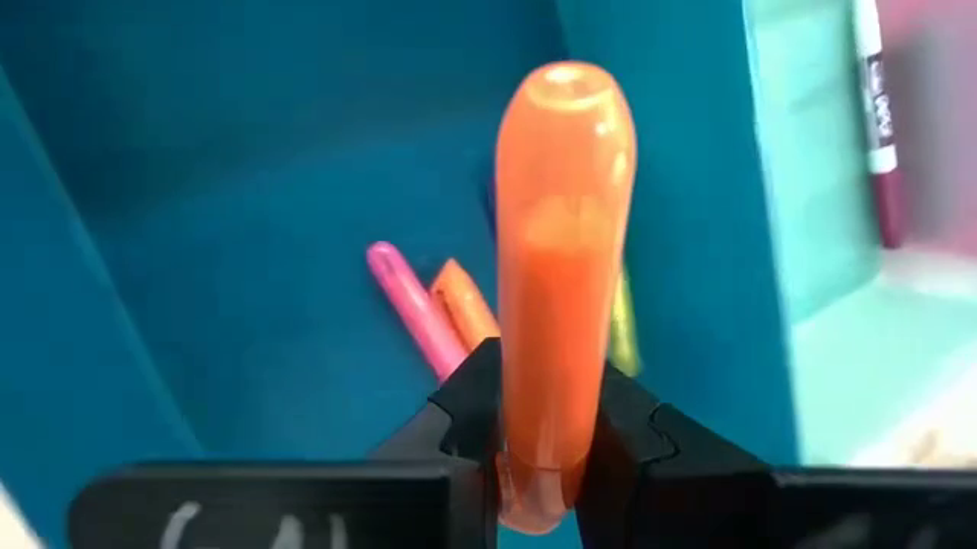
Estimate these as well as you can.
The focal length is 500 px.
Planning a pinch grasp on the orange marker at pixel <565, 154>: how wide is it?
1.3 centimetres
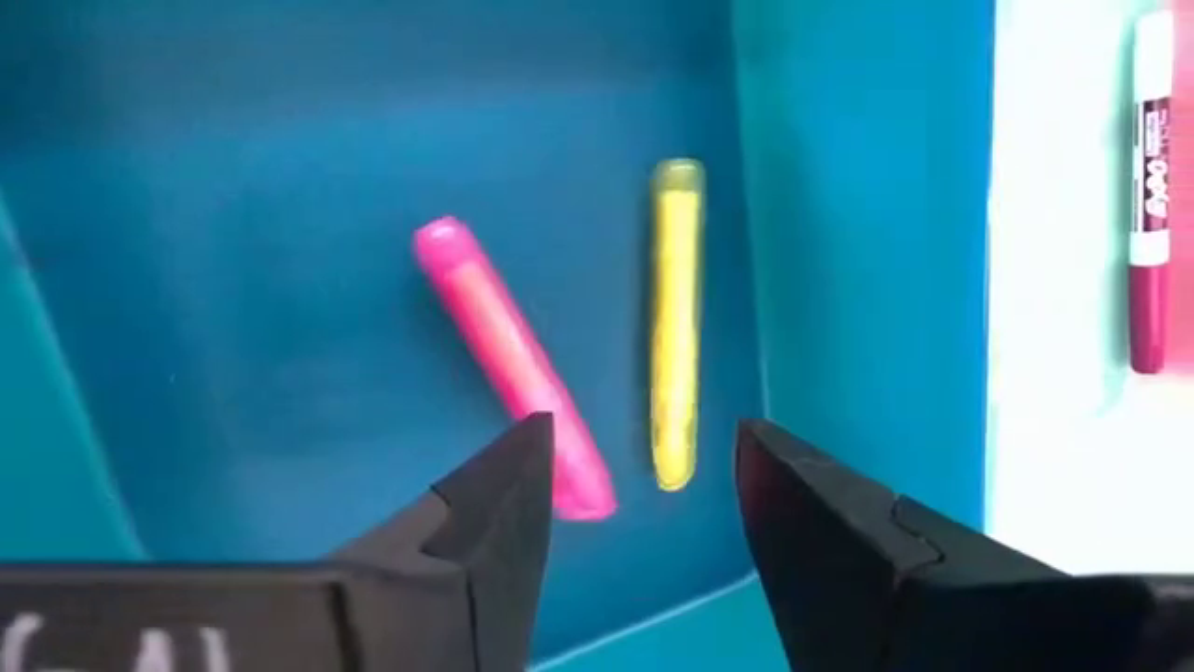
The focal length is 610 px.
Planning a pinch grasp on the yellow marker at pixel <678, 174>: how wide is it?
1.2 centimetres
